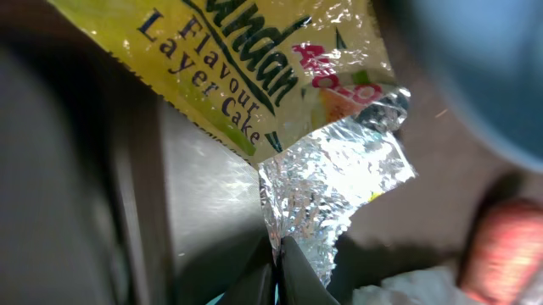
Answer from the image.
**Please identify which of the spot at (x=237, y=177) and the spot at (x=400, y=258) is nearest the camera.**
the spot at (x=237, y=177)

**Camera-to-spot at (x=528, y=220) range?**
13.4 cm

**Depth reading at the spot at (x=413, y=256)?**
16.6 cm

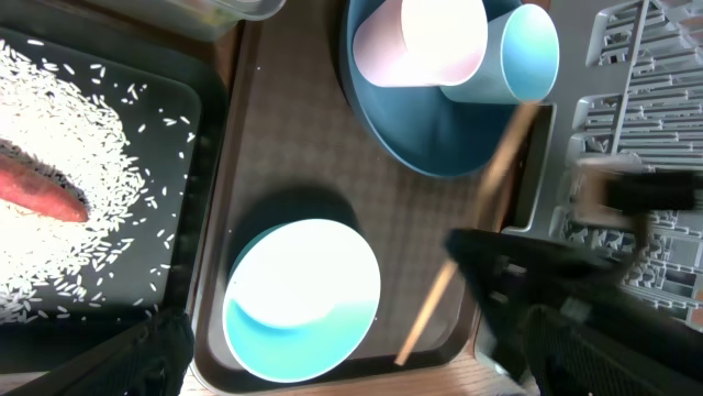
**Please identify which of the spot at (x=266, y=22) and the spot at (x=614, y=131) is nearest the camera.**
the spot at (x=266, y=22)

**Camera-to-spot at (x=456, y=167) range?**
31.9 cm

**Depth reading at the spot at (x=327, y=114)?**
29.3 cm

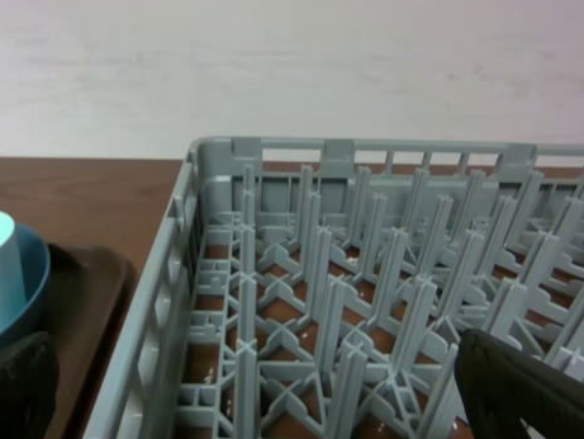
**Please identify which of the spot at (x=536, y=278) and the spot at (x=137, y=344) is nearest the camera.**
the spot at (x=137, y=344)

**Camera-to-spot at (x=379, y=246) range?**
39.0 cm

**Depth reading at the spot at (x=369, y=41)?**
54.4 cm

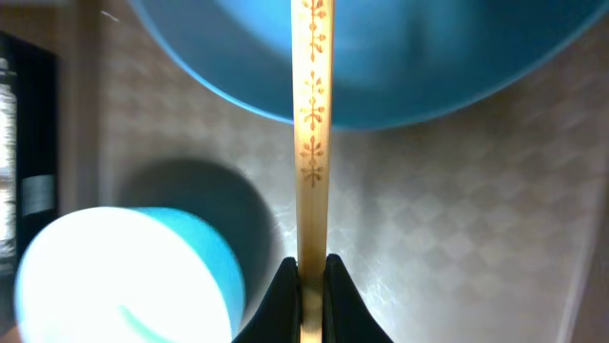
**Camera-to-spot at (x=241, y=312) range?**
17.2 cm

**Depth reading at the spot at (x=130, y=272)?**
19.8 cm

